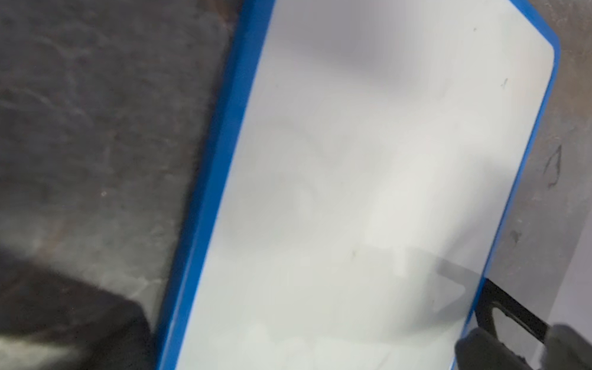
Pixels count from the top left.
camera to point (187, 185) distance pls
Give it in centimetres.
9.8
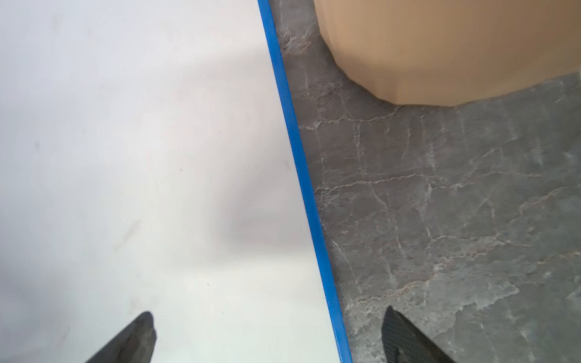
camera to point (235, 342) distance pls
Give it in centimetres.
12.5
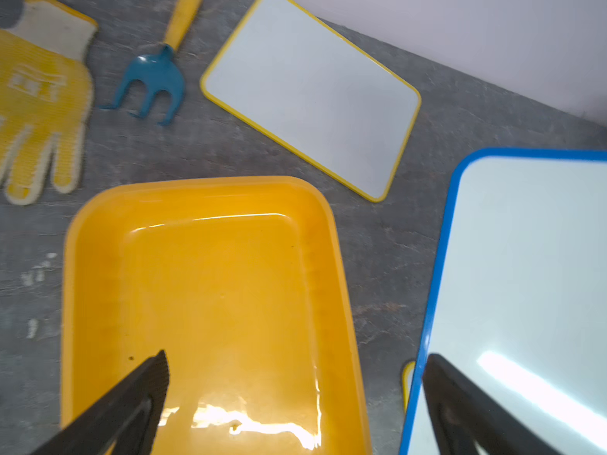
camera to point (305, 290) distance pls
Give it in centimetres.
33.5
